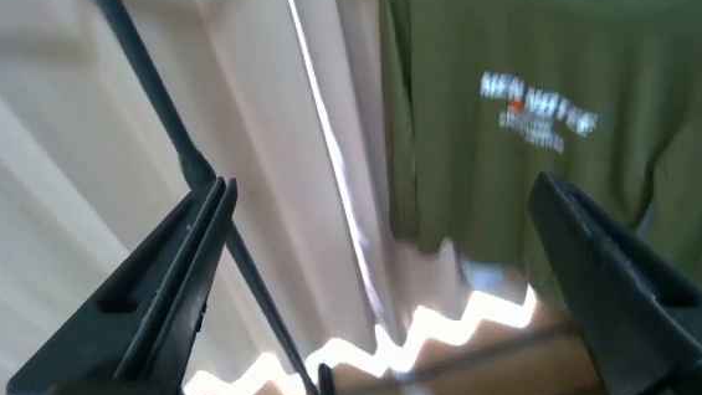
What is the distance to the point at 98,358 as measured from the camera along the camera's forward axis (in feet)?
0.288

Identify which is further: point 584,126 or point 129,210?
point 129,210

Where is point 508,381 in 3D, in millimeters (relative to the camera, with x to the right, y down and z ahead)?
(392, 460, 1002)

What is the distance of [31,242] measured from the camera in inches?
27.96

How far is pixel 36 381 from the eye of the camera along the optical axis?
0.084 metres

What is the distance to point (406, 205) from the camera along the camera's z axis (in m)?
0.761

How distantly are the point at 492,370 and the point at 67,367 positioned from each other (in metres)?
1.111

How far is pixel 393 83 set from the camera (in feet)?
1.989

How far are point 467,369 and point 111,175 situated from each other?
92.5 centimetres

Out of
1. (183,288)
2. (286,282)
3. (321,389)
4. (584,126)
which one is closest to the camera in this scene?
(183,288)

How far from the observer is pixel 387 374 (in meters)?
1.076

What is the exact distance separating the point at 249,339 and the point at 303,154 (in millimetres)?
622

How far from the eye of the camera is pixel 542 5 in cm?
41.3

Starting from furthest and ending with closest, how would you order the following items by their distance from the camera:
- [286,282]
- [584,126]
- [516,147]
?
[286,282], [516,147], [584,126]

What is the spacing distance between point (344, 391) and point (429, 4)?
37.23 inches

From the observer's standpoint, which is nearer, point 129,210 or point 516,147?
point 516,147

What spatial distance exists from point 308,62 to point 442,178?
27.6 cm

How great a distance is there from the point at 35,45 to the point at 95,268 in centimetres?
46.3

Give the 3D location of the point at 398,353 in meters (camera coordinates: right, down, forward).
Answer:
(0.127, 0.427, 1.110)

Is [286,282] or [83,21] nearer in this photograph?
[83,21]

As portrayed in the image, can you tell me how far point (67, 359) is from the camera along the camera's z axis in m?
0.088

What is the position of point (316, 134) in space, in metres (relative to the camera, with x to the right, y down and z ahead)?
(-0.056, -0.099, 0.645)

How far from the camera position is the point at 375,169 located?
707mm
